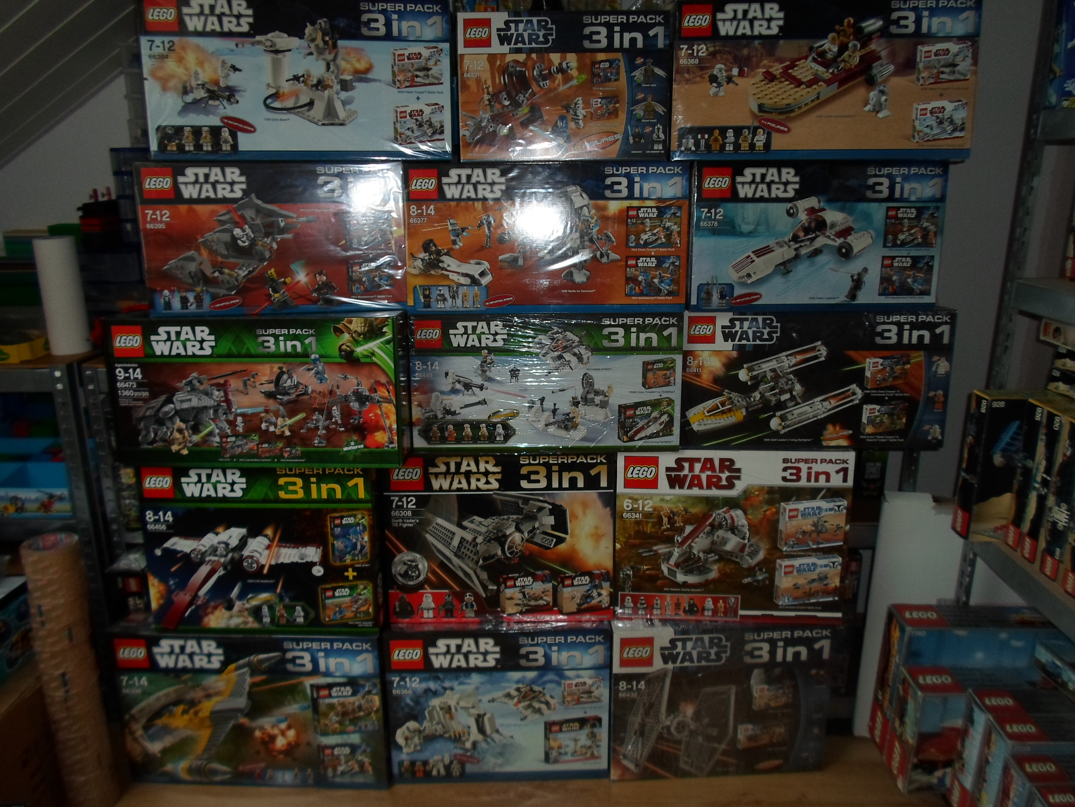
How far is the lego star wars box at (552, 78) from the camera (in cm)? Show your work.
Opposite edges: (458, 83), (670, 83)
Actual size ~ 40.0 cm
Size in the image = 670 - 458 = 212 px
Focal length ~ 780 px
Distance = focal length * actual size / size in the image = 780 * 40.0 / 212 = 147.2 cm
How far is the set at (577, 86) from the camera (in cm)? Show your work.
Opposite edges: (457, 83), (669, 83)
Actual size ~ 40.1 cm
Size in the image = 669 - 457 = 212 px
Distance = focal length * actual size / size in the image = 780 * 40.1 / 212 = 147.5 cm
